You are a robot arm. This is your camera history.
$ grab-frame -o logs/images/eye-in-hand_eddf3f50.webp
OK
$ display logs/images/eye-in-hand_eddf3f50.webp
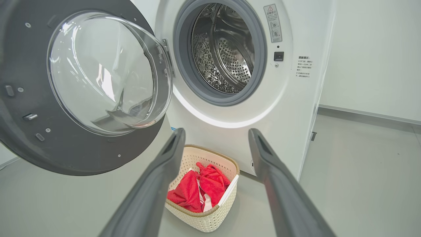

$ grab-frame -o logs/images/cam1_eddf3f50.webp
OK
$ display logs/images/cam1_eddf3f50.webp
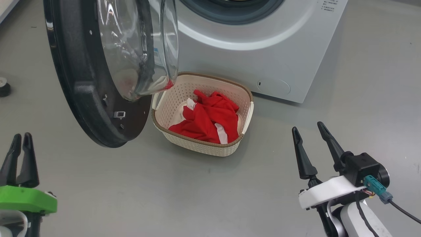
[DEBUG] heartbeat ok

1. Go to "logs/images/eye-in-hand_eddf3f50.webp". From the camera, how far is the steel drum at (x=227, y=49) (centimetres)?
It's about 52.6 centimeters away.
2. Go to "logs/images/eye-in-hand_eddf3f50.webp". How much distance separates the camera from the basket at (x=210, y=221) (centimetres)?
42.3 centimeters, roughly.
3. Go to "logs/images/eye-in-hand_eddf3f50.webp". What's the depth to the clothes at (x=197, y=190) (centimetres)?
About 50.7 centimeters.
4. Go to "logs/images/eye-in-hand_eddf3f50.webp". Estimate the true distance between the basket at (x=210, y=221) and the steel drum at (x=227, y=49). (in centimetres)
50.7 centimeters
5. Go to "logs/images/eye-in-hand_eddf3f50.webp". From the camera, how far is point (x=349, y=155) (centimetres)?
I'd estimate 66.9 centimeters.
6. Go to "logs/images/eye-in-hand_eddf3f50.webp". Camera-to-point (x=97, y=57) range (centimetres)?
Somewhere near 32.4 centimeters.
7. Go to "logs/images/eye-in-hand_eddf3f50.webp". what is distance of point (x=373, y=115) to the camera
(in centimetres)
It's roughly 82.3 centimeters from the lens.
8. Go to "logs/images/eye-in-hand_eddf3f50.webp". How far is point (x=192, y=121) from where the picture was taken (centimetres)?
Around 67.6 centimeters.
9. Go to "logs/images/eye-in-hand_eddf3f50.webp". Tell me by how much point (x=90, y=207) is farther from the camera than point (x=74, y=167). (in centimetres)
That's about 31.7 centimeters.
